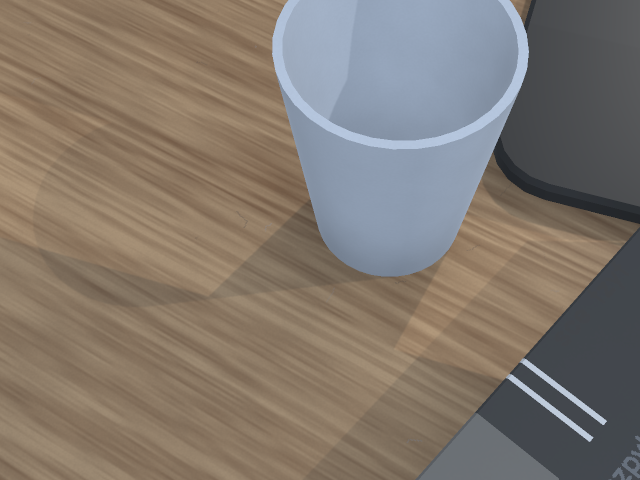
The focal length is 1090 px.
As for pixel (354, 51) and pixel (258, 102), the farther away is pixel (258, 102).
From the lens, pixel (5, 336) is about 38.4 cm away.
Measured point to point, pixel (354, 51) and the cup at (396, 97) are 2.9 cm apart.
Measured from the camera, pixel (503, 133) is 41.2 cm away.
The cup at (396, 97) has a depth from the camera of 39.0 cm.
